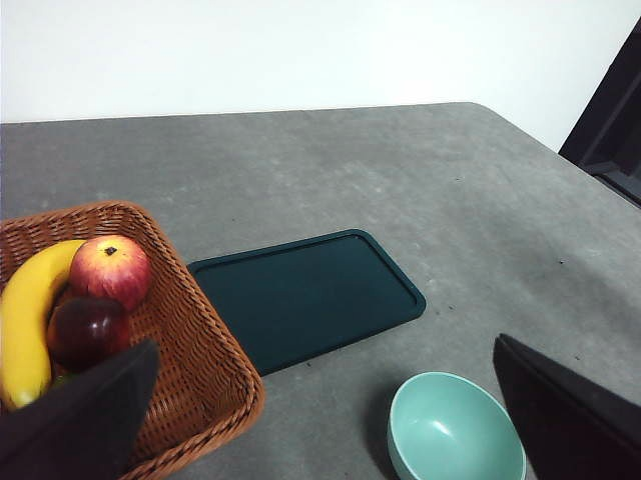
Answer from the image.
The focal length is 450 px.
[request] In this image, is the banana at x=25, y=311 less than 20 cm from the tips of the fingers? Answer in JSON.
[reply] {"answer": false}
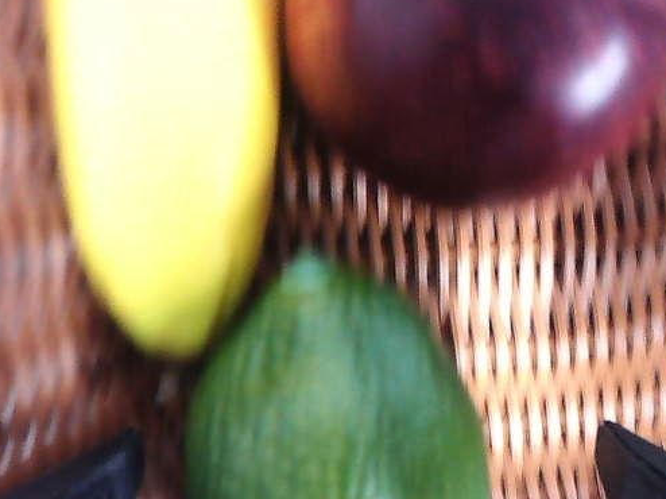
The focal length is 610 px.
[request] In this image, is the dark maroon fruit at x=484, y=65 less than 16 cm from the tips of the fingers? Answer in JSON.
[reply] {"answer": true}
